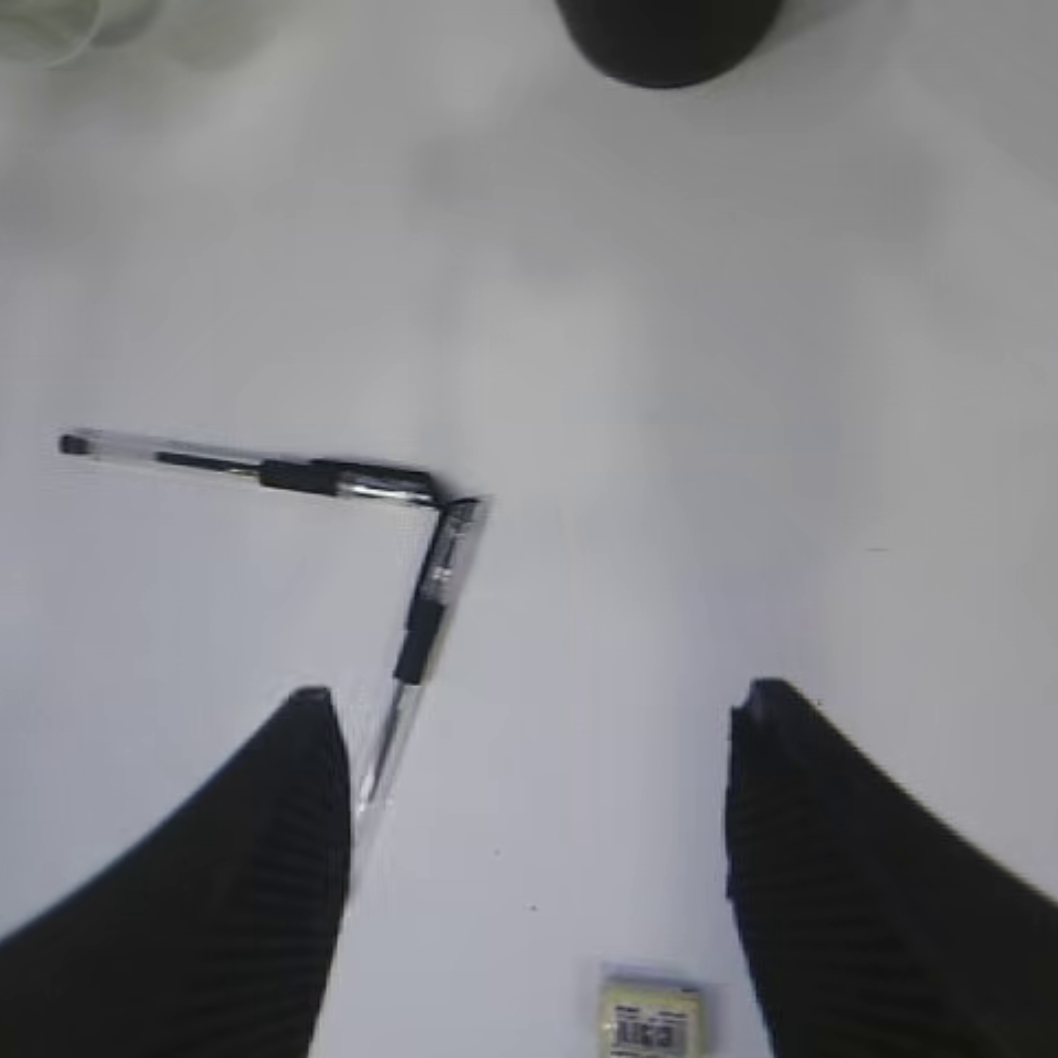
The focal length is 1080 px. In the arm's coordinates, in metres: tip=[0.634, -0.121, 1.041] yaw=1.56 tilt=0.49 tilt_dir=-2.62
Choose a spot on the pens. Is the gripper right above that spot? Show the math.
Pens: pixel (252, 468)
Going straight down, the gripper lands at: (712, 556)
Offset right in the image ~ -0.168 m
Offset up in the image ~ 0.031 m
Image right, in the arm's axes = (cos(yaw), sin(yaw)) = (cos(1.56), sin(1.56)) = (0.011, 1.000)
Image up, in the arm's axes = (-sin(yaw), cos(yaw)) = (-1.000, 0.011)
Move = offset right * image right + offset up * image up = -0.168 * (0.011, 1.000) + 0.031 * (-1.000, 0.011) = (-0.033, -0.168) m
Target = tip + move = (0.634, -0.121) + (-0.033, -0.168) = (0.601, -0.289) m
Length of the move = sqrt((-0.033)**2 + (-0.168)**2) = 0.171 m
Lined up (within 0.02 m)? 0.171 >= 0.02, so no
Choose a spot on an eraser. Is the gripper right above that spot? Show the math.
Eraser: pixel (651, 1021)
Going straight down, the gripper lands at: (712, 556)
Offset right in the image ~ -0.019 m
Offset up in the image ~ -0.146 m
Image right, in the arm's axes = (cos(yaw), sin(yaw)) = (cos(1.56), sin(1.56)) = (0.011, 1.000)
Image up, in the arm's axes = (-sin(yaw), cos(yaw)) = (-1.000, 0.011)
Move = offset right * image right + offset up * image up = -0.019 * (0.011, 1.000) + (-0.146) * (-1.000, 0.011) = (0.146, -0.021) m
Target = tip + move = (0.634, -0.121) + (0.146, -0.021) = (0.780, -0.142) m
Length of the move = sqrt(0.146**2 + (-0.021)**2) = 0.148 m
Lined up (within 0.02 m)? 0.148 >= 0.02, so no
